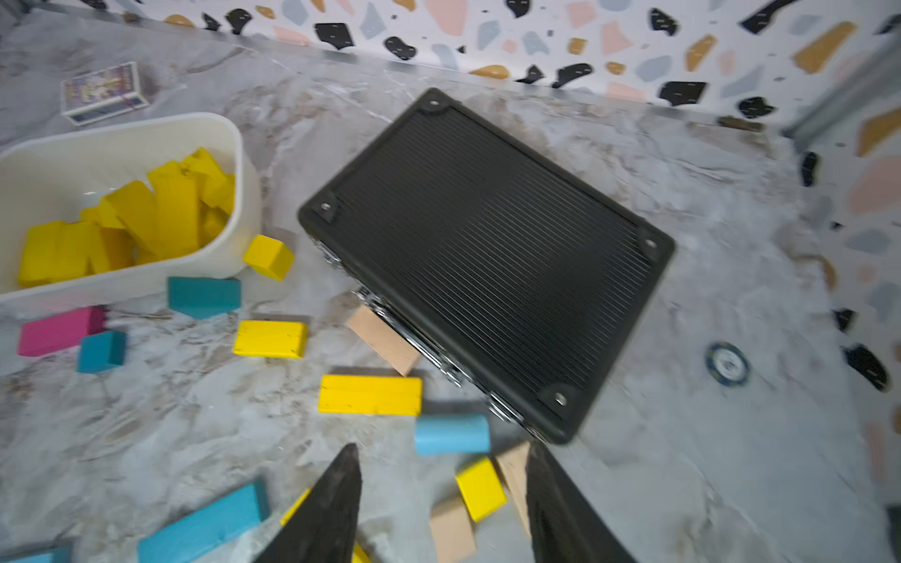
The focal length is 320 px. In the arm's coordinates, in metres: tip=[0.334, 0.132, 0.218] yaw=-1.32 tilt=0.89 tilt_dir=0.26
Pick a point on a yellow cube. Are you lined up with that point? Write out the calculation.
Yellow cube: at (480, 488)
Going straight down, the gripper lands at: (447, 443)
Error right in the picture ≈ 0.026 m
Error up in the picture ≈ -0.029 m
Picture right, in the arm's axes = (cos(yaw), sin(yaw)) = (cos(-1.32), sin(-1.32)) = (0.248, -0.969)
Picture up, in the arm's axes = (-sin(yaw), cos(yaw)) = (0.969, 0.248)
Move = error right × picture right + error up × picture up = 0.026 × (0.248, -0.969) + (-0.029) × (0.969, 0.248) = (-0.022, -0.032) m
Goal = tip + move = (0.334, 0.132) + (-0.022, -0.032) = (0.312, 0.100) m
Length of the move = √((-0.022)² + (-0.032)²) = 0.039 m
Lined up (within 0.02 m)? 0.039 ≥ 0.02, so no
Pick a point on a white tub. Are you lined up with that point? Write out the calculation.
White tub: at (147, 127)
Going straight down, the gripper lands at: (447, 443)
Error right in the picture ≈ -0.307 m
Error up in the picture ≈ 0.270 m
Picture right, in the arm's axes = (cos(yaw), sin(yaw)) = (cos(-1.32), sin(-1.32)) = (0.248, -0.969)
Picture up, in the arm's axes = (-sin(yaw), cos(yaw)) = (0.969, 0.248)
Move = error right × picture right + error up × picture up = -0.307 × (0.248, -0.969) + 0.270 × (0.969, 0.248) = (0.185, 0.364) m
Goal = tip + move = (0.334, 0.132) + (0.185, 0.364) = (0.519, 0.496) m
Length of the move = √(0.185² + 0.364²) = 0.408 m
Lined up (within 0.02 m)? 0.408 ≥ 0.02, so no
